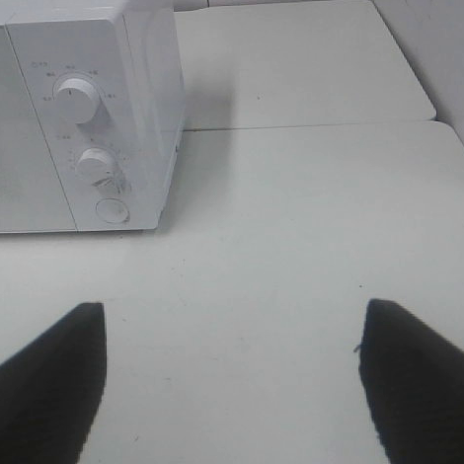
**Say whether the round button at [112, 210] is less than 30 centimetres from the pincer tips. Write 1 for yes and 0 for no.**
0

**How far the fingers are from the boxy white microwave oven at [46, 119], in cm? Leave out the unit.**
40.9

